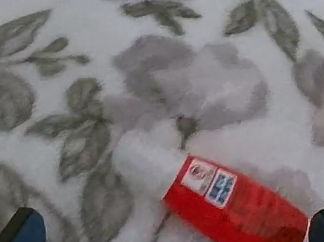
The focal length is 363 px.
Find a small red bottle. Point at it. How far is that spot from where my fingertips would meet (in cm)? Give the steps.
Where the fingertips would meet: at (173, 208), depth ≈ 13.1 cm
Small red bottle: at (231, 211), depth ≈ 11.9 cm
Ahead = object depth - fingertip depth = 11.9 - 13.1 = -1.2 cm
Right of the fingertips ≈ 2.0 cm
Down from the fingertips ≈ -0.2 cm
Distance = sqrt(ahead^2 + right^2 + down^2) = sqrt((-1.2)^2 + 2.0^2 + (-0.2)^2) = 2.3 cm
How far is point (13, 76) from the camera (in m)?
0.144
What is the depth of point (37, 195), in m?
0.126
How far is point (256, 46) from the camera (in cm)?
17.3
